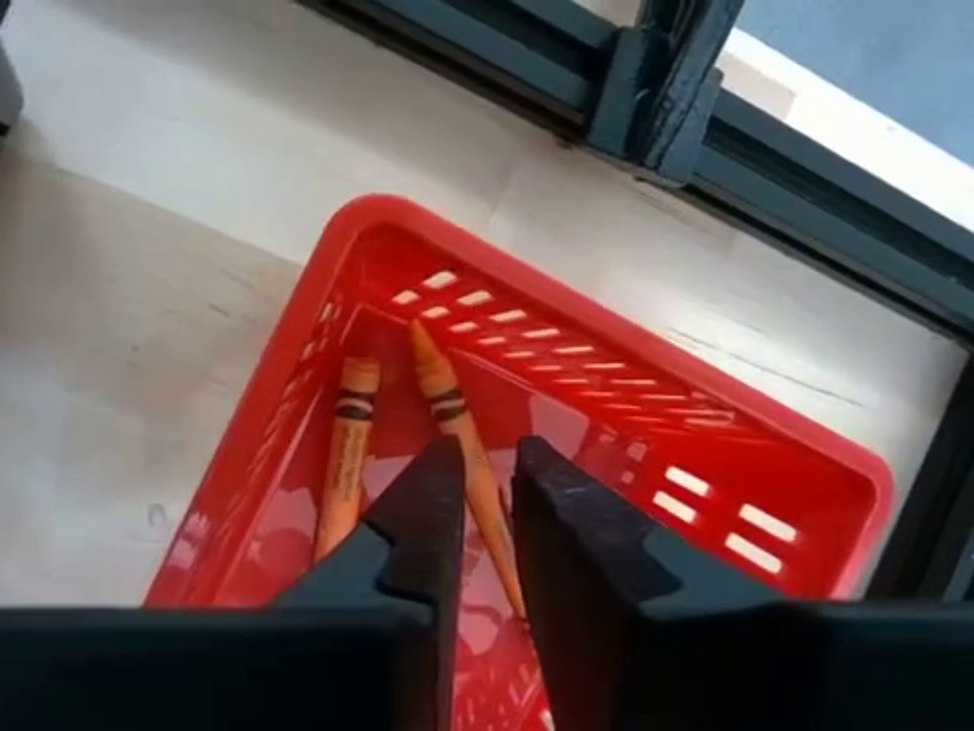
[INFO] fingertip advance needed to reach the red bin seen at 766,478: 3 centimetres
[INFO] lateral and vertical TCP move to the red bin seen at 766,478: 6 centimetres right and 2 centimetres down
